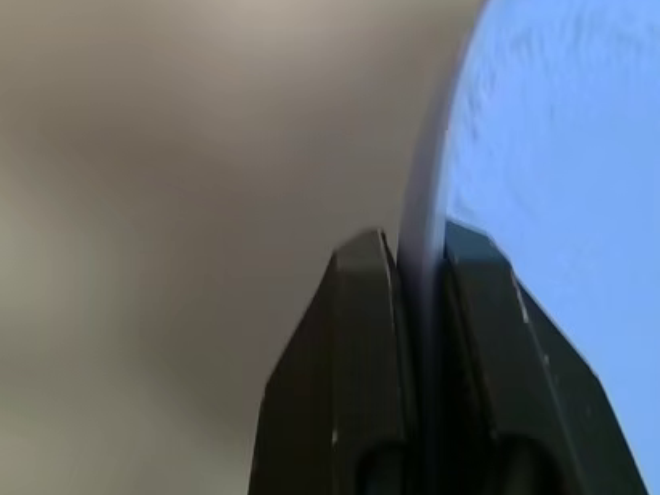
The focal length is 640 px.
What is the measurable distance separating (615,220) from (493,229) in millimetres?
42

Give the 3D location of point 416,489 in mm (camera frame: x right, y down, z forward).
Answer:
(9, 26, 69)

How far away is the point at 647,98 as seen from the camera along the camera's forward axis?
15.8cm

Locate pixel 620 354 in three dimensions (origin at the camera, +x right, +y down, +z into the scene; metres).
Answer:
(0.061, 0.022, 0.133)

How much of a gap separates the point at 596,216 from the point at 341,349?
0.300 ft

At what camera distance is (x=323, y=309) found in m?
0.075

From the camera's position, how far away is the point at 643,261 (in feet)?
0.477

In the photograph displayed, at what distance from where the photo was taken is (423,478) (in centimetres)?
7.2

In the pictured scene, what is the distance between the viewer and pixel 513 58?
127 mm

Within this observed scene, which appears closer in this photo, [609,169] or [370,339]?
[370,339]

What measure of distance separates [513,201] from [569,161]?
0.074ft

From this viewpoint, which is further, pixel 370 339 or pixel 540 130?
pixel 540 130

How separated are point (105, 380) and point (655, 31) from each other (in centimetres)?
15.8

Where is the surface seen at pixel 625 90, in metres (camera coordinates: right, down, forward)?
(0.073, -0.039, 0.152)

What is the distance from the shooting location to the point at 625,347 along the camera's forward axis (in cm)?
13.4

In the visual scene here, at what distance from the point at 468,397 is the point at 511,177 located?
0.222ft

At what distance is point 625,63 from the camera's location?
153 millimetres

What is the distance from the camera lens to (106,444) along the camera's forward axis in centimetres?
11.3

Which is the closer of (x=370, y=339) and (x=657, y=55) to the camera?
(x=370, y=339)

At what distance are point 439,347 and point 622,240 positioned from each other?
87mm

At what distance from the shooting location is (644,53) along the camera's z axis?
159 mm
